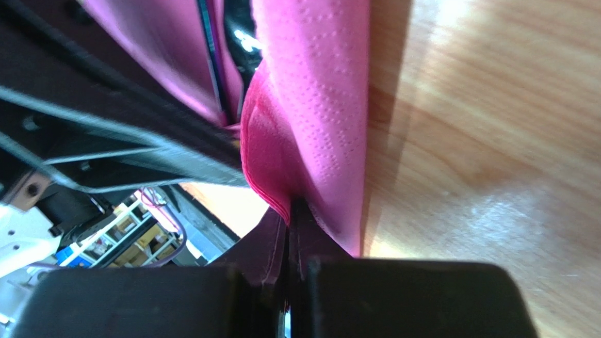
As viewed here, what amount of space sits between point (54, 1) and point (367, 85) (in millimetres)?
99

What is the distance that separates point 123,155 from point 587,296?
158 mm

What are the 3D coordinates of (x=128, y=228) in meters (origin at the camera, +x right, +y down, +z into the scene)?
(-2.260, 0.780, 4.284)

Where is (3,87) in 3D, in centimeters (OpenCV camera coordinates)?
(-8.2, -2.2, 8.8)

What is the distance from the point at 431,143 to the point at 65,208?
476 mm

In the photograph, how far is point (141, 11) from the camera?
0.443 feet

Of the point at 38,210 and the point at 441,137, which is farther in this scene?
the point at 38,210

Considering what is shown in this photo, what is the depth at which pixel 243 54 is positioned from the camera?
4.36 inches

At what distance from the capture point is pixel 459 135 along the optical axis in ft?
0.238

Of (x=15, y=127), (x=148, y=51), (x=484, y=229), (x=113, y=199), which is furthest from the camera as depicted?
(x=113, y=199)

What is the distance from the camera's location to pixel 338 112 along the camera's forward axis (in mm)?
87

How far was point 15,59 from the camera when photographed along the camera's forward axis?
0.090 meters

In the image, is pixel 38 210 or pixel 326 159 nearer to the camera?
pixel 326 159

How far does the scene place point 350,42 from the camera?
73 millimetres

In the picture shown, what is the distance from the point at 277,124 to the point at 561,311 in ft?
0.306

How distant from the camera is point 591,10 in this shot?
45 mm

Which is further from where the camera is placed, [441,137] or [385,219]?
[385,219]

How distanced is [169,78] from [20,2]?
7.1 cm

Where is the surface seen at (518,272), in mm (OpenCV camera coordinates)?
(58, 27, 90)

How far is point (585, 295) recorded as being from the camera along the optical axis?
80 millimetres

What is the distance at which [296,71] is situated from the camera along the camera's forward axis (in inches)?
3.20

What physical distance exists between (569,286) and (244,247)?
8.0cm

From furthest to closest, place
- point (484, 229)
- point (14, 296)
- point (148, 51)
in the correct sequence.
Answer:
point (14, 296), point (148, 51), point (484, 229)
